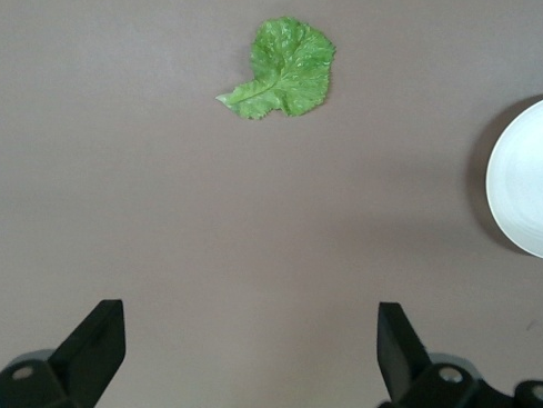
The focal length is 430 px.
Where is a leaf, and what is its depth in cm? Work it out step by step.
Location: (292, 53)
Opposite edges: (259, 118), (313, 27)
Size in pixels = √((313 − 259)² + (118 − 27)²) = 106 px
Physical size ≈ 14.2 cm
Depth = focal length × physical size / size in pixels = 430 × 14.2 / 106 = 57.6 cm
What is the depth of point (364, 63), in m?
0.584
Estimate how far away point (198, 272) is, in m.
0.644
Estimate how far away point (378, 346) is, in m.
0.151
